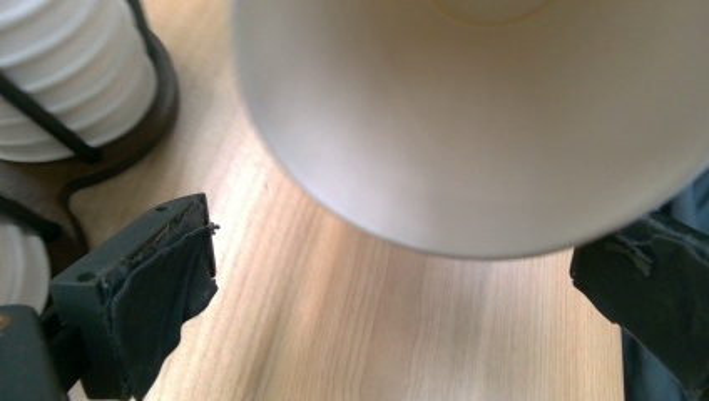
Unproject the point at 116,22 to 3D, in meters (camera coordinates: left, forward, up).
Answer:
(0.095, 0.143, 0.071)

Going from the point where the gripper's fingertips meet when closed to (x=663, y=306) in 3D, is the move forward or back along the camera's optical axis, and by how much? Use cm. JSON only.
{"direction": "back", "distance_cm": 5.0}

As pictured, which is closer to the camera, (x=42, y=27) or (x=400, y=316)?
(x=42, y=27)

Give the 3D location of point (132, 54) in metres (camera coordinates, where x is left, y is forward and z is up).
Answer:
(0.098, 0.160, 0.065)

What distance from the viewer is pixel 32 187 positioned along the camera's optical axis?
157 mm

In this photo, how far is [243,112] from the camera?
0.202m

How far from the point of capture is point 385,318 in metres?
0.177

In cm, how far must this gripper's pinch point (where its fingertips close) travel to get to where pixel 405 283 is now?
8.2

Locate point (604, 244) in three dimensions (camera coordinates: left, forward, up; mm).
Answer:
(-50, 72, -9)

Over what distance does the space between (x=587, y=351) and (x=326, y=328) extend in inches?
5.50

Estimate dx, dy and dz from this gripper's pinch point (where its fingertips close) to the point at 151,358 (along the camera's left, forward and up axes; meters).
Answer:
(0.047, -0.048, -0.021)

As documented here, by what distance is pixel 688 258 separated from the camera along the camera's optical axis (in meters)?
0.061

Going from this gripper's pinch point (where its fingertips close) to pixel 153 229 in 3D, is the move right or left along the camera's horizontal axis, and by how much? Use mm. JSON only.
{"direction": "left", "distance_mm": 48}

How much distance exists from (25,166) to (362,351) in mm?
172

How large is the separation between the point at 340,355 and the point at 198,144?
128 mm

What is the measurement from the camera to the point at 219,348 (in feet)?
0.521

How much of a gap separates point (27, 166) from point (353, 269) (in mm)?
155

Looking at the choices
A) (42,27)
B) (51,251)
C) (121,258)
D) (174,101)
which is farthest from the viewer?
(174,101)

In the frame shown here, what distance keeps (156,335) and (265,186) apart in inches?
5.01

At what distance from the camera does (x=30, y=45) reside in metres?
0.116

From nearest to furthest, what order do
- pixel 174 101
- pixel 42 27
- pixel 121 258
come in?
pixel 121 258, pixel 42 27, pixel 174 101

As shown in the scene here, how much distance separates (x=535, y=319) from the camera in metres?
0.192

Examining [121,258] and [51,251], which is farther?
[51,251]

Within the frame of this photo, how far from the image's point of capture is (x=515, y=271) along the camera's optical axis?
0.655 feet

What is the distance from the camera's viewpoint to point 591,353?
19.1 centimetres

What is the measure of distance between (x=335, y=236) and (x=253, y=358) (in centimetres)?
6.8

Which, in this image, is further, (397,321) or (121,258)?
(397,321)
